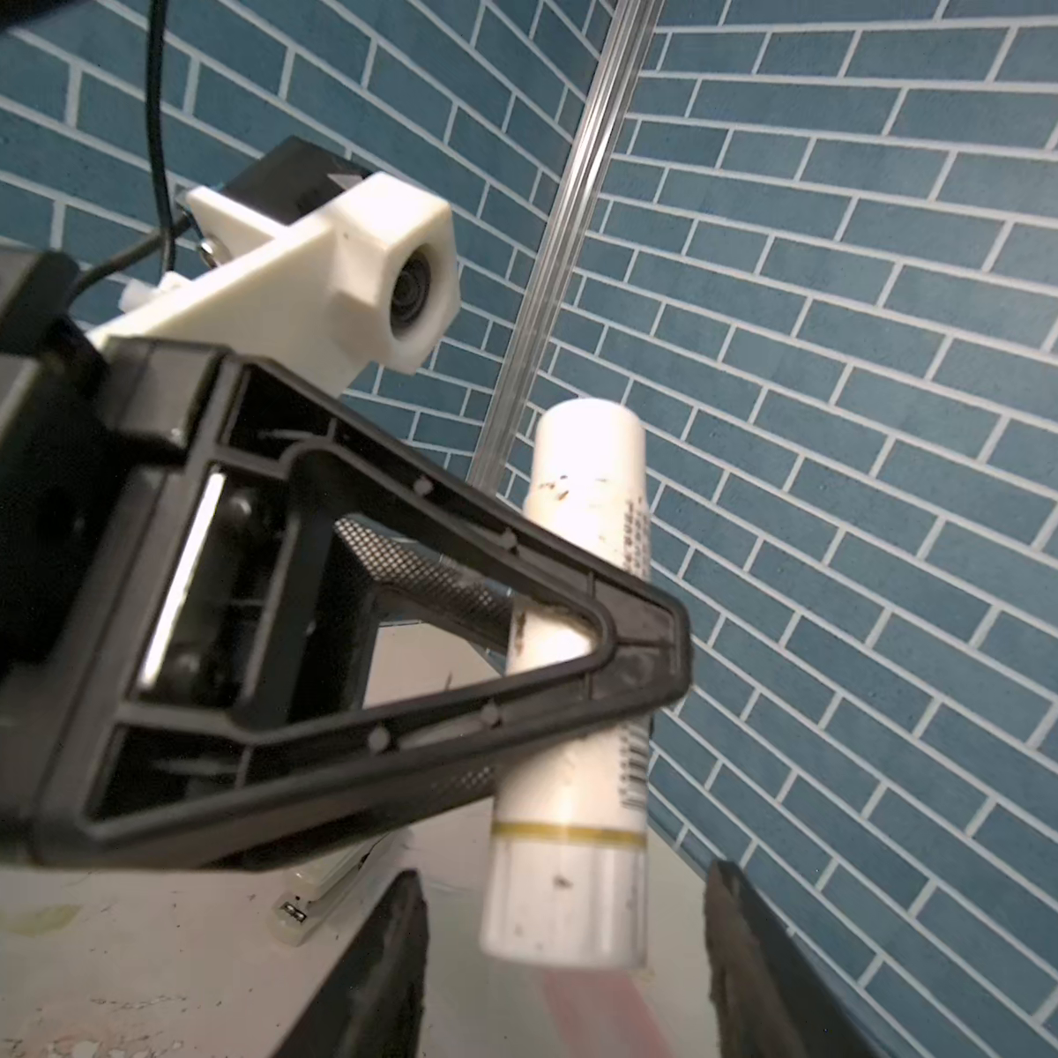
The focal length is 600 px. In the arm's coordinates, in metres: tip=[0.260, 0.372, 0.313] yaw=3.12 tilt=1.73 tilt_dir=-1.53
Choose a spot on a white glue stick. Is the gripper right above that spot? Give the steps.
White glue stick: at (569, 824)
Where the gripper would land: (551, 895)
Offset right in the picture ≈ -0.003 m
Offset up in the picture ≈ -0.004 m
Picture right, in the arm's axes = (cos(yaw), sin(yaw)) = (cos(3.12), sin(3.12)) = (-1.000, 0.022)
Picture up, in the arm's axes = (-sin(yaw), cos(yaw)) = (-0.022, -1.000)
Move = offset right · picture right + offset up · picture up = -0.003 · (-1.000, 0.022) + (-0.004) · (-0.022, -1.000) = (0.003, 0.004) m
New position = tip + move = (0.260, 0.372) + (0.003, 0.004) = (0.263, 0.376) m
Distance to move = √(0.003² + 0.004²) = 0.005 m
Lined up (within 0.02 m)? 0.005 < 0.02, so yes
